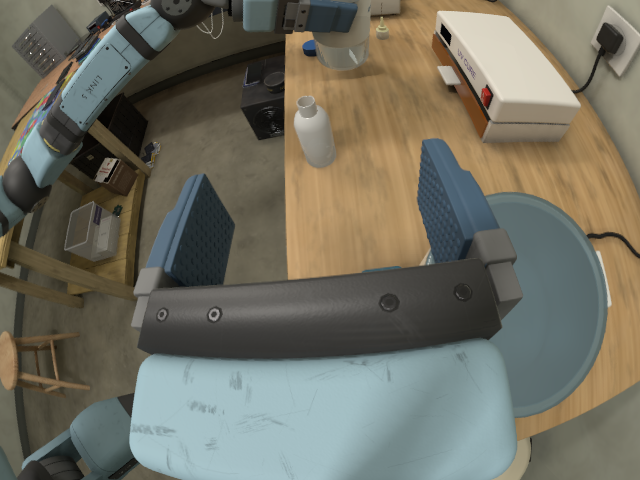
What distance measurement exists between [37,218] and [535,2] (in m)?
3.039

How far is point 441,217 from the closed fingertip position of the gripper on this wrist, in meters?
0.058

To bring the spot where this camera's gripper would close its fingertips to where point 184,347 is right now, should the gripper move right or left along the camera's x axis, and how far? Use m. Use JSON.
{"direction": "left", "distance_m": 0.033}

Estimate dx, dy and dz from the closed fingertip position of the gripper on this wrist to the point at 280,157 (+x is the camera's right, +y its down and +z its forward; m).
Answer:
(-0.177, -0.349, 1.128)

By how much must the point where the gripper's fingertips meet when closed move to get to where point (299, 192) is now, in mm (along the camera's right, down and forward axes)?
(-21, -28, 185)

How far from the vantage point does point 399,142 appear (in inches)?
12.43

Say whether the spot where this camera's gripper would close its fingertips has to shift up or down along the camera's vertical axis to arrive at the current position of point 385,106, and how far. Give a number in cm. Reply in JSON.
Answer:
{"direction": "up", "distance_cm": 14.8}

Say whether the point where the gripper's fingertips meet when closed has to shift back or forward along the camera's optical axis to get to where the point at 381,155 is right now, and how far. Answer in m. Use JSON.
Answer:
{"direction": "forward", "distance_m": 0.184}

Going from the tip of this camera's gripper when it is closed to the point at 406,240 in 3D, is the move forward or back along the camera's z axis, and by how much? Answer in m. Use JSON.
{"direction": "forward", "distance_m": 0.146}

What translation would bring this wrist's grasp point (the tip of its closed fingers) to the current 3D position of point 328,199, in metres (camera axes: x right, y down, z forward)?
(0.011, -0.018, 0.176)

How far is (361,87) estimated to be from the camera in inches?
14.06

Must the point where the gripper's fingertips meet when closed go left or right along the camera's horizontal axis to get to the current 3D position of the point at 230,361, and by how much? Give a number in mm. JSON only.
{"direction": "left", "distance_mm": 19}

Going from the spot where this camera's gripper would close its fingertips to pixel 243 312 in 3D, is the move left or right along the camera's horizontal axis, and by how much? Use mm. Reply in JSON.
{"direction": "left", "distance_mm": 17}

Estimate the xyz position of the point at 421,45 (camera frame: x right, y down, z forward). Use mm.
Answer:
(167, -320, 377)

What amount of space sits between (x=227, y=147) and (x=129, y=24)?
120.5cm

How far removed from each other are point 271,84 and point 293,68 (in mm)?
756

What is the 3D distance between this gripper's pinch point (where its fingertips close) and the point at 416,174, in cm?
20.6

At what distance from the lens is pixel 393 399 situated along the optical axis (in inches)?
1.93

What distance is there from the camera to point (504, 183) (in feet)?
0.907

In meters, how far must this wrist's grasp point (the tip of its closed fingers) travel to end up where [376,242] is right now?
0.164
